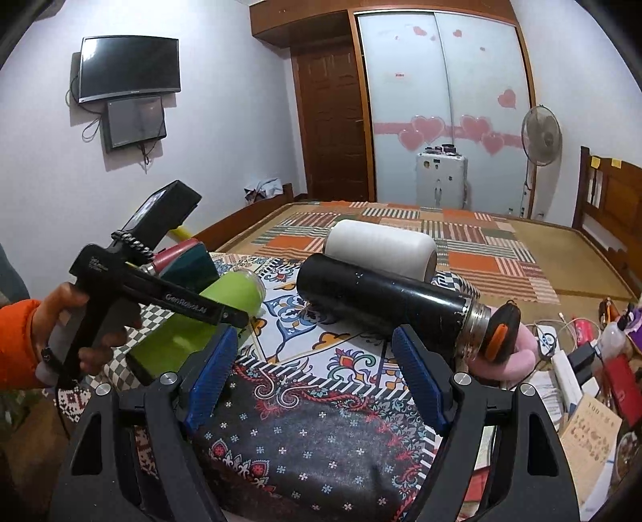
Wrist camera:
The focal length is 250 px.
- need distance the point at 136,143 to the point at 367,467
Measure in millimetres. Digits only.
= 1538
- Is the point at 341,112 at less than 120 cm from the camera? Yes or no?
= no
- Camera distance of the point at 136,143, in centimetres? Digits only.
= 97
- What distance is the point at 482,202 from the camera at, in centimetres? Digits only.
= 172
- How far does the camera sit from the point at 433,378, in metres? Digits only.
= 0.07
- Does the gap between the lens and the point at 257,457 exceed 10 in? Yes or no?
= no
